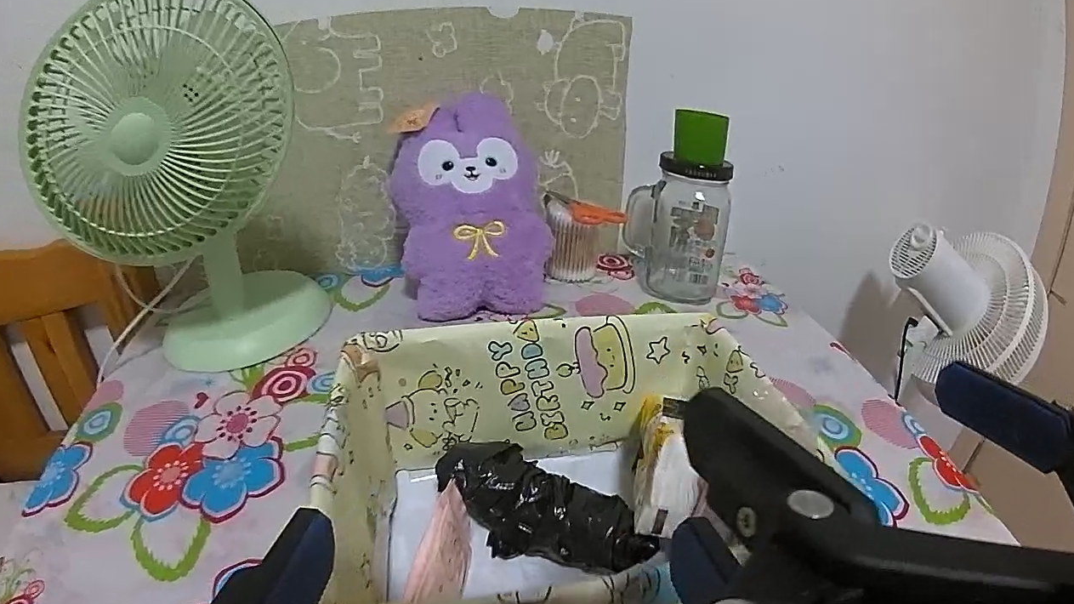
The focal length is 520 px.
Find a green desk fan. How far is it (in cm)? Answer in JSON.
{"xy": [155, 115], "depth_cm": 24.8}
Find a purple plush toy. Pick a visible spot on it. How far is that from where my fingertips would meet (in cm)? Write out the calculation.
Where the fingertips would meet: at (497, 514), depth ≈ 13.1 cm
Purple plush toy: at (462, 180), depth ≈ 43.8 cm
Ahead = object depth - fingertip depth = 43.8 - 13.1 = 30.7 cm
Right of the fingertips ≈ -3.2 cm
Down from the fingertips ≈ -20.8 cm
Total distance = sqrt(ahead^2 + right^2 + down^2) = sqrt(30.7^2 + (-3.2)^2 + (-20.8)^2) = 37.2 cm
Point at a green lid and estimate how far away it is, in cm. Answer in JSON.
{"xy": [698, 134], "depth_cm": 41.1}
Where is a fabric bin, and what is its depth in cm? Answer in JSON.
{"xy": [566, 384], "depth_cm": 27.4}
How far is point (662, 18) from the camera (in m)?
0.457
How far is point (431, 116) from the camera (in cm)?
45.6
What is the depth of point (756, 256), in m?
0.641
